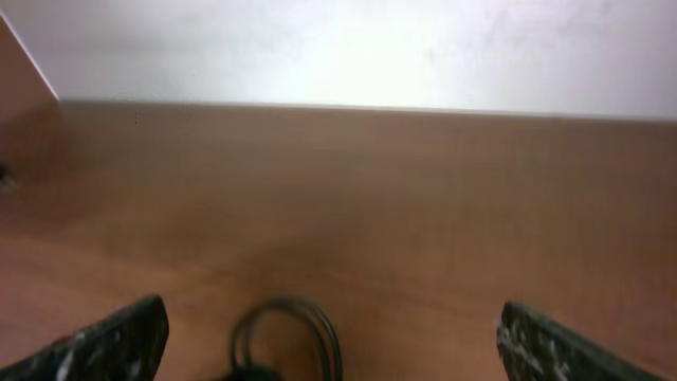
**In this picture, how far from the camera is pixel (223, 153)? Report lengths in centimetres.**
55.3

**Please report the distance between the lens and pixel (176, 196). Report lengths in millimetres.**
472

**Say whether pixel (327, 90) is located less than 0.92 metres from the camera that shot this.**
yep

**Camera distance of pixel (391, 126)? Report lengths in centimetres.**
57.1

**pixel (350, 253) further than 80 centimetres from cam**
nope

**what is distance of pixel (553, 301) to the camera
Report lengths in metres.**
0.290

